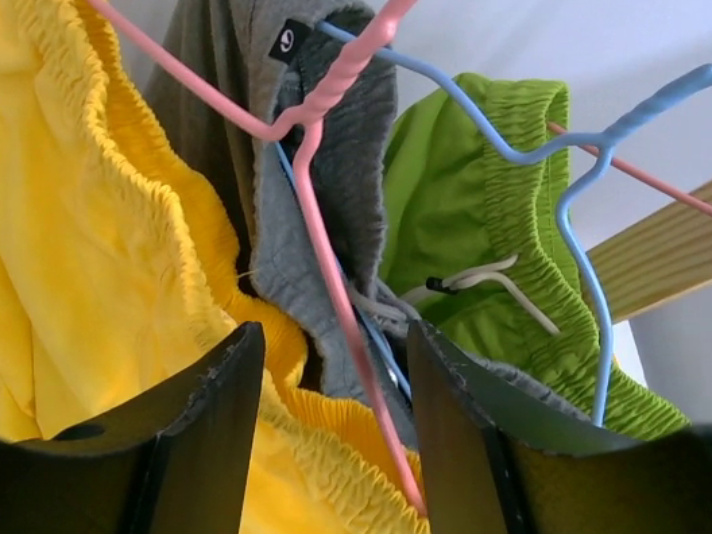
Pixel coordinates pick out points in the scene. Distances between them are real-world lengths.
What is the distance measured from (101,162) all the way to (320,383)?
0.438 feet

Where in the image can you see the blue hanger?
[589,274]

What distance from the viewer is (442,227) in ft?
1.232

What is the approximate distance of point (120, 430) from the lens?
71 millimetres

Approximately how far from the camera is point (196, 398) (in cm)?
8.7

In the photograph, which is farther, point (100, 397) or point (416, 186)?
point (416, 186)

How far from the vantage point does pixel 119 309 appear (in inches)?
11.53

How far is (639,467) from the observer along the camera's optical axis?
0.040m

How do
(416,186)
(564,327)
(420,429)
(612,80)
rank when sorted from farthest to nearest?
(612,80) > (416,186) > (564,327) > (420,429)

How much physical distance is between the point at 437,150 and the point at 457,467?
31.8cm

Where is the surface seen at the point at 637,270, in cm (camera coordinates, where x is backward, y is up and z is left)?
(-30.7, -0.2, -16.5)

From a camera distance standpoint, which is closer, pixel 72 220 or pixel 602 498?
pixel 602 498

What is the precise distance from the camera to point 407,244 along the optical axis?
40.6 centimetres

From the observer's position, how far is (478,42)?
0.440 m

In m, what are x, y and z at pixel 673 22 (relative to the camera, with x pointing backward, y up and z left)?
(-0.447, 0.210, -0.272)

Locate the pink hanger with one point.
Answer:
[322, 93]

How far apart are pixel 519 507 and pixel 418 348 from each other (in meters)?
0.071

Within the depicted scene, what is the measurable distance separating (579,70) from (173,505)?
0.527 m

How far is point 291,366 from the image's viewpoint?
0.749 ft
